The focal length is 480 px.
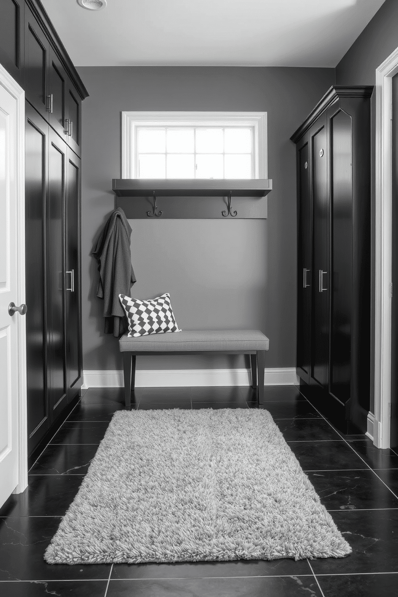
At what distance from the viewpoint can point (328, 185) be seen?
3.28 meters

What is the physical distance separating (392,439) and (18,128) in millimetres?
2587

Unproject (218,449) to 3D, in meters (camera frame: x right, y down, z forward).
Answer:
(0.11, 0.85, 2.74)

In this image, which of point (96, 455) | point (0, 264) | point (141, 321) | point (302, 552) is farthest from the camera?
point (141, 321)

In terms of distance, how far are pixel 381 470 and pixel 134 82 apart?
3514 mm

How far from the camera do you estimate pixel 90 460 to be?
2.62m

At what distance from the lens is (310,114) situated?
11.7ft

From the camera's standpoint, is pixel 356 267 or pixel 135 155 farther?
pixel 135 155

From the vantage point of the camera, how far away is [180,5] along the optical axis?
3145 millimetres

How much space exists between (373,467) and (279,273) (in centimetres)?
204

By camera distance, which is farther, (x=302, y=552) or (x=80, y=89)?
(x=80, y=89)

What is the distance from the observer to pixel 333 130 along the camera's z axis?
10.4ft

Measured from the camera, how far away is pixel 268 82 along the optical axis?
4180mm

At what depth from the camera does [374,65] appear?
311 cm

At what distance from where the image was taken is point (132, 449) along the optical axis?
2734mm

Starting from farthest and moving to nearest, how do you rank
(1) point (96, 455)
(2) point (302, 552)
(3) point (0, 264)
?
(1) point (96, 455) > (3) point (0, 264) > (2) point (302, 552)

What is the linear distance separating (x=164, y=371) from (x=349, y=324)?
5.99 feet

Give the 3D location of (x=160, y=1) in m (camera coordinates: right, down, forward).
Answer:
(-0.25, -1.89, 3.09)

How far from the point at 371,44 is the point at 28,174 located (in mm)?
2378

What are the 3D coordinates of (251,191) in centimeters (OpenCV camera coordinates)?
(44, -89, 406)

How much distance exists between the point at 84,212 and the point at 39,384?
1854 millimetres

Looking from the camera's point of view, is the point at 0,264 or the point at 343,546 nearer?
the point at 343,546

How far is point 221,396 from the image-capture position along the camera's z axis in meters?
3.93
